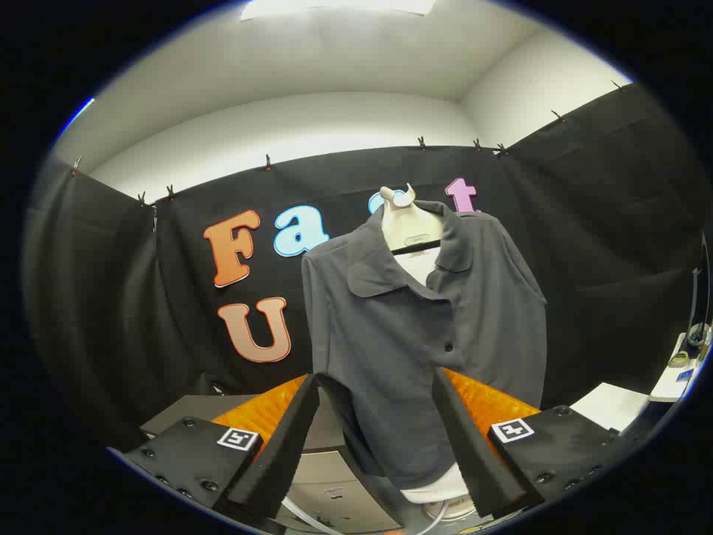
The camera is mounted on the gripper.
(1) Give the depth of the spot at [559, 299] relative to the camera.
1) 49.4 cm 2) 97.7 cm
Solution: 2) 97.7 cm
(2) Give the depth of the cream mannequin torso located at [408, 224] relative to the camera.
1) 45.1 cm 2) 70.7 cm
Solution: 1) 45.1 cm
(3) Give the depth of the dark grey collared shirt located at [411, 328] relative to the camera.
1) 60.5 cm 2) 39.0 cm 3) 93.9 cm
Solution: 2) 39.0 cm
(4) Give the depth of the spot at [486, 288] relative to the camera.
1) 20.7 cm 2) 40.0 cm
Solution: 2) 40.0 cm
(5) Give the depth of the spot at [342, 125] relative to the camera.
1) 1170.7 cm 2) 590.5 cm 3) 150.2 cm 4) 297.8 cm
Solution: 3) 150.2 cm
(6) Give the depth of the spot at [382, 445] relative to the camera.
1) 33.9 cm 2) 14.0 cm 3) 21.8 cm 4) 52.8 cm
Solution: 1) 33.9 cm
